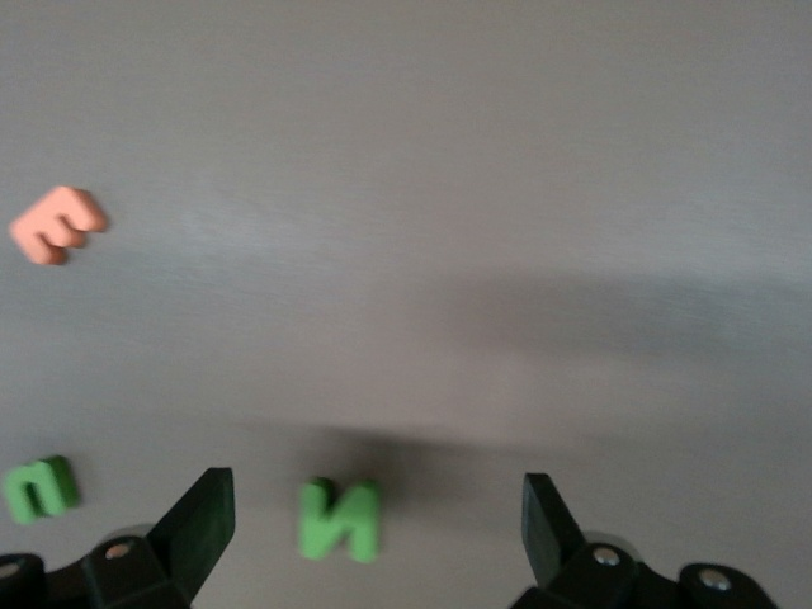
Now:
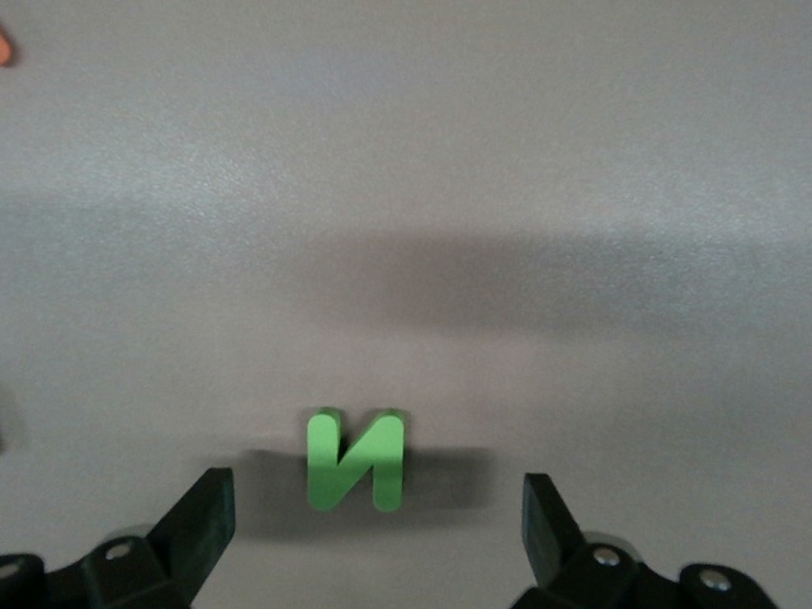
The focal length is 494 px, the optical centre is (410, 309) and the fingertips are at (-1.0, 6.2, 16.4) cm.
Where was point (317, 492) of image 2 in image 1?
[309, 545]
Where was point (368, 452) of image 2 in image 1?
[351, 515]
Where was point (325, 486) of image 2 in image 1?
[315, 540]
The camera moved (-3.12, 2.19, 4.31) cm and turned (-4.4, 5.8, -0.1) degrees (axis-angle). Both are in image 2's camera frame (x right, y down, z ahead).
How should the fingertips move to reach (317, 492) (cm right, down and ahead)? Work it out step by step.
Same point in image 1: (309, 545)
Lens distortion: small
With the camera's turn undone = (309, 545) rotated by (4.4, -5.8, 0.1) degrees = (260, 505)
Shift in x = 260 - 317 = -57 px
Pixels from centre = 260 - 410 = -150 px
Depth = (focal length · move right - pixels from centre · move ahead) / shift = (494 · (-3.12) - (-150) · 4.31) / (-57) = (-1541.28 - (-646.5)) / (-57) = -894.78 / (-57) = 15.7 cm
Right of the camera = (x - centre x) · depth / focal length = (317 - 410) · 15.7 / 494 = -3.0 cm
Down from the camera = (y - centre y) · depth / focal length = (492 - 309) · 15.7 / 494 = 5.8 cm
Offset = (right, down, depth) - fingertips = (-3.0, 5.8, 15.7) - (-1.0, 6.2, 16.4) = (-2.0, -0.4, -0.7) cm
Would the fingertips close on that exact spot? yes
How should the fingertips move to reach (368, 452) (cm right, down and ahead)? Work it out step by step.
Same point in image 1: (351, 515)
Lens distortion: small
With the camera's turn undone = (351, 515) rotated by (4.4, -5.8, 0.1) degrees = (302, 475)
Shift in x = 302 - 368 = -66 px
Pixels from centre = 302 - 410 = -108 px
Depth = (focal length · move right - pixels from centre · move ahead) / shift = (494 · (-3.12) - (-108) · 4.31) / (-66) = (-1541.28 - (-465.48)) / (-66) = -1075.8 / (-66) = 16.3 cm
Right of the camera = (x - centre x) · depth / focal length = (368 - 410) · 16.3 / 494 = -1.4 cm
Down from the camera = (y - centre y) · depth / focal length = (452 - 309) · 16.3 / 494 = 4.7 cm
Offset = (right, down, depth) - fingertips = (-1.4, 4.7, 16.3) - (-1.0, 6.2, 16.4) = (-0.4, -1.5, -0.1) cm
Would the fingertips close on that exact spot? maybe
